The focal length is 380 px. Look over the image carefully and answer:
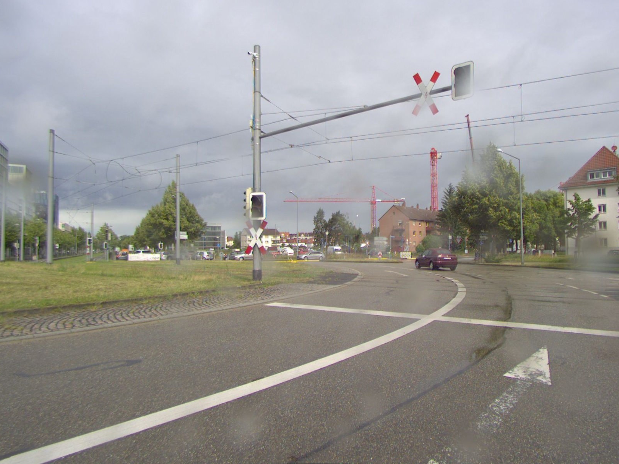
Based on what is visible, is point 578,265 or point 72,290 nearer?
point 72,290

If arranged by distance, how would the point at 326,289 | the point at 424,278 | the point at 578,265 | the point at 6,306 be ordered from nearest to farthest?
1. the point at 6,306
2. the point at 326,289
3. the point at 424,278
4. the point at 578,265

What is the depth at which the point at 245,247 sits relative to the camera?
1421 cm

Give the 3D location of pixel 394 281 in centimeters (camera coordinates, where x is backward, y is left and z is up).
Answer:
(-1458, -328, -183)

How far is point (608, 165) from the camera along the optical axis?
61772mm

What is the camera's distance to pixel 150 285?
437 inches

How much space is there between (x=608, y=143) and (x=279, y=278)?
79.2m

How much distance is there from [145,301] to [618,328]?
32.1 feet

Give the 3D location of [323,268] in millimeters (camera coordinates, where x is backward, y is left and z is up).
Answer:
(-20864, -778, -1943)

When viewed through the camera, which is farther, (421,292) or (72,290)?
(421,292)

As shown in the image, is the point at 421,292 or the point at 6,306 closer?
the point at 6,306

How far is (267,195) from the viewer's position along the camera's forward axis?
14173 millimetres

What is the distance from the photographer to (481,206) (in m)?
37.8

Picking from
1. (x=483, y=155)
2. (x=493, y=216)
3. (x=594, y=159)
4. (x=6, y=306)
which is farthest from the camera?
(x=594, y=159)

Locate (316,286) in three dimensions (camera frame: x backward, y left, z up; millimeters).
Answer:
(-12383, -233, -1712)

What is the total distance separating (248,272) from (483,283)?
1053cm

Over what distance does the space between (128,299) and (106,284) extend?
2903mm

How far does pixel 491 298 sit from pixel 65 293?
436 inches

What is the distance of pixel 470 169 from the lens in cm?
4084

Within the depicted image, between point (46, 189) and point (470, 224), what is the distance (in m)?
40.0

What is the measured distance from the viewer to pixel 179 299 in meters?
9.49

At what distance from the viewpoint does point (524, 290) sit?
12016mm

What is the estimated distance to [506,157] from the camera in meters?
39.0
